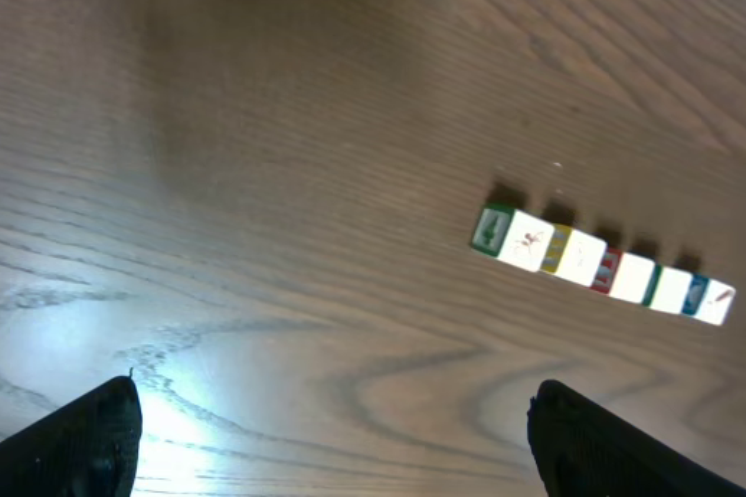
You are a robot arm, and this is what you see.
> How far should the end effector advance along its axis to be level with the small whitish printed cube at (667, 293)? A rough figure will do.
~20 centimeters
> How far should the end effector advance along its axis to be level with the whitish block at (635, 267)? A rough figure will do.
~19 centimeters
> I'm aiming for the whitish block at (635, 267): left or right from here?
right
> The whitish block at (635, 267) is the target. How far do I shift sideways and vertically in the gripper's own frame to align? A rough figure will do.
19 centimeters right, then 8 centimeters down
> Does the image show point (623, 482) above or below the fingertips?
below
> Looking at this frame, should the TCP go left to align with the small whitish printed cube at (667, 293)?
no
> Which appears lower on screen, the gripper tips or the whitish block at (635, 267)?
the gripper tips
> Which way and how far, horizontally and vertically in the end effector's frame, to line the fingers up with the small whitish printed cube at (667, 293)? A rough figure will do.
22 centimeters right, then 10 centimeters down
